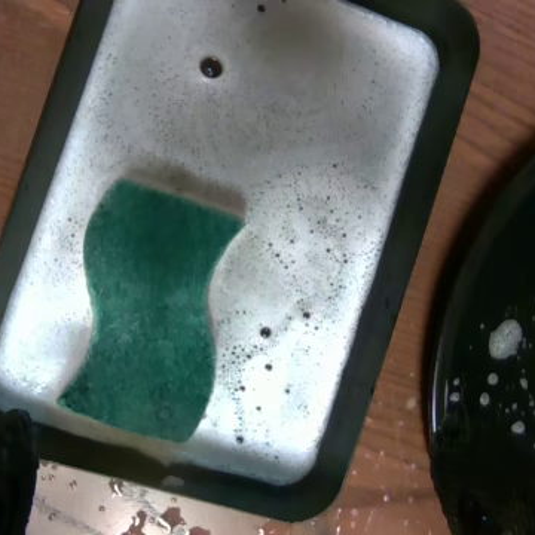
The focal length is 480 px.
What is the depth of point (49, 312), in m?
0.238
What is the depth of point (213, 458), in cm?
24.9
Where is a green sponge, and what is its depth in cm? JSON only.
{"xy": [158, 238], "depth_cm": 24.5}
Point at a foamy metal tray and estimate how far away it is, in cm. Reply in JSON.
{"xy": [302, 140], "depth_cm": 25.5}
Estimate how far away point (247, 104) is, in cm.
25.1
